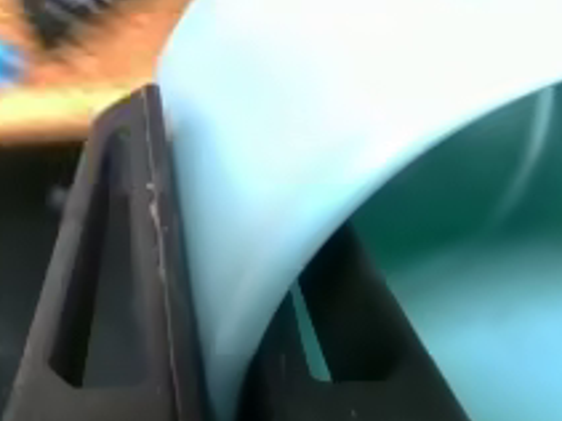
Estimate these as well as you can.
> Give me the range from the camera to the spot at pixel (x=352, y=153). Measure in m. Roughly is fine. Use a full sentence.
The picture puts the spot at pixel (x=352, y=153) at a depth of 0.08m.
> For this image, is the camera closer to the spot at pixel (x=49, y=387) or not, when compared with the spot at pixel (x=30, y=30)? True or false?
True
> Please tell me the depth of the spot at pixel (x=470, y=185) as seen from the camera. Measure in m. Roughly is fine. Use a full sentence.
In this image, the depth of the spot at pixel (x=470, y=185) is roughly 0.16m.
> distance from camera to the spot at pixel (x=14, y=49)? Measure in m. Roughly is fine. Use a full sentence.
Measured from the camera, the spot at pixel (x=14, y=49) is 0.26m away.
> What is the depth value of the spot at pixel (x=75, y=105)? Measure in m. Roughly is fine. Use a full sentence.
The depth of the spot at pixel (x=75, y=105) is 0.21m.
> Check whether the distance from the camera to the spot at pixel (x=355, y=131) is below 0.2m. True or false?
True
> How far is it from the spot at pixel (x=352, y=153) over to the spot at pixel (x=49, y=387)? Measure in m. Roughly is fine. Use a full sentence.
The direct distance between the spot at pixel (x=352, y=153) and the spot at pixel (x=49, y=387) works out to 0.03m.
